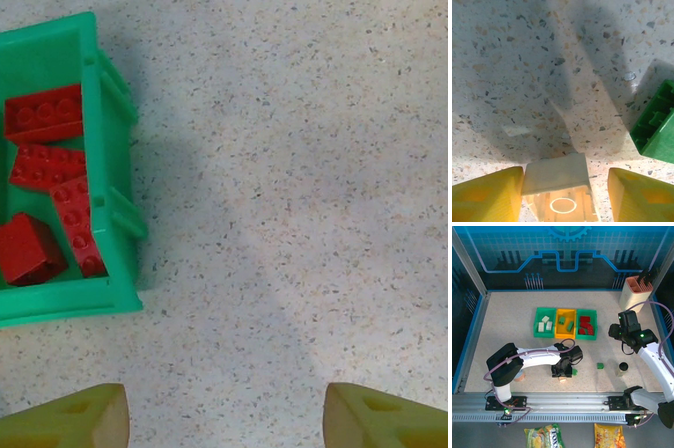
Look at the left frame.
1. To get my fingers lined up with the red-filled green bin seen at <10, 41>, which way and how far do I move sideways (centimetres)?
left: 13.5
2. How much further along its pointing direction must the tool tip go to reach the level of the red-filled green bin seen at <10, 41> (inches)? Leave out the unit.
9.6
